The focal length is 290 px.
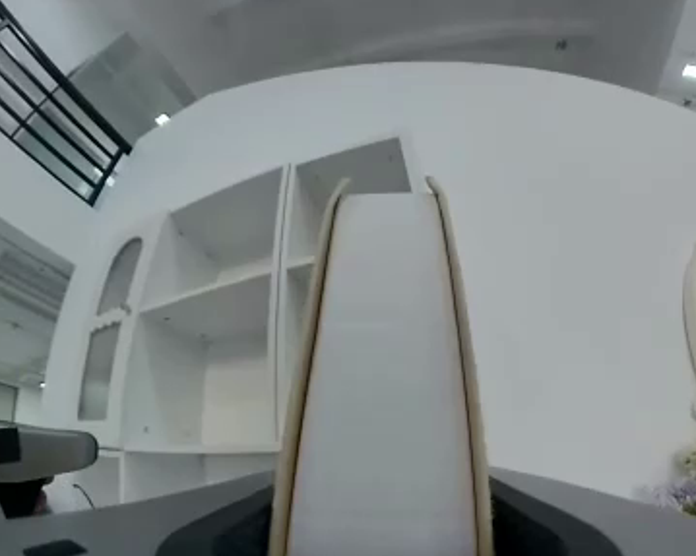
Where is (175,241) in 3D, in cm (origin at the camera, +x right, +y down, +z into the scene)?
(-50.8, -11.5, 83.3)

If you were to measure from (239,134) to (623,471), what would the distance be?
77.63 inches

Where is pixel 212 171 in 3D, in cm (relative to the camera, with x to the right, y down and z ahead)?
(-65.6, -51.5, 137.2)

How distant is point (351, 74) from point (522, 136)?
3.585 ft

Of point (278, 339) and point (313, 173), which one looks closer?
point (278, 339)

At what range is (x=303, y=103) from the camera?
1.464 metres

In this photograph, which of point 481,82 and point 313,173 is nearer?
point 313,173

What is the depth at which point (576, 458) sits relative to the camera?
0.395m

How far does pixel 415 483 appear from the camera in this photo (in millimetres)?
66

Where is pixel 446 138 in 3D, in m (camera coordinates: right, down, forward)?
(0.333, -0.505, 0.966)

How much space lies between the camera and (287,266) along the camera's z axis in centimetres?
56.0

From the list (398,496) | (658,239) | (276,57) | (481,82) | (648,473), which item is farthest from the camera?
(276,57)

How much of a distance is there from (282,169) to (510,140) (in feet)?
2.478

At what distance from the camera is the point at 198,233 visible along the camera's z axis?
89.6 centimetres

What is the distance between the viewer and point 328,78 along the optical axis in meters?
1.591

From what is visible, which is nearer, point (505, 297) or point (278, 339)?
point (278, 339)

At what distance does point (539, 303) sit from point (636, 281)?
0.285 meters

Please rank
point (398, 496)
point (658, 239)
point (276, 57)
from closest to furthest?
point (398, 496), point (658, 239), point (276, 57)

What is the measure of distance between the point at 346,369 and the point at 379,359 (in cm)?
1.1

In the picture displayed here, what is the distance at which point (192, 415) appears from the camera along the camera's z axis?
715mm

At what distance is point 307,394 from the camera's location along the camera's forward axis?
85mm

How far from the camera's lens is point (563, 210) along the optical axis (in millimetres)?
680

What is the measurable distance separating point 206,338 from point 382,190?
2.119ft
